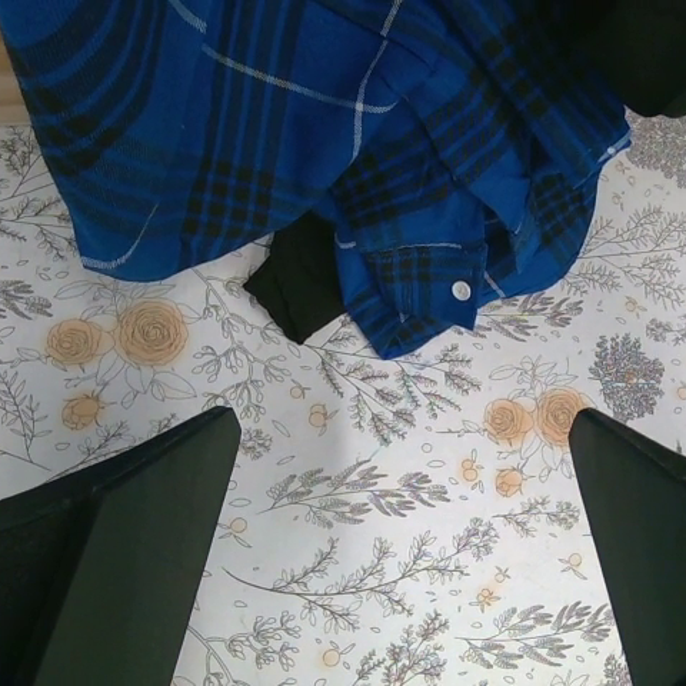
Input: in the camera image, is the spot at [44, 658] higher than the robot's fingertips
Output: no
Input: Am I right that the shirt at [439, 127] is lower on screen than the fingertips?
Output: no
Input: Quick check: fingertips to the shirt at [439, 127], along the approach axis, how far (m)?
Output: 0.158 m
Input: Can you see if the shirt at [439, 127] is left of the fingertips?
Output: no
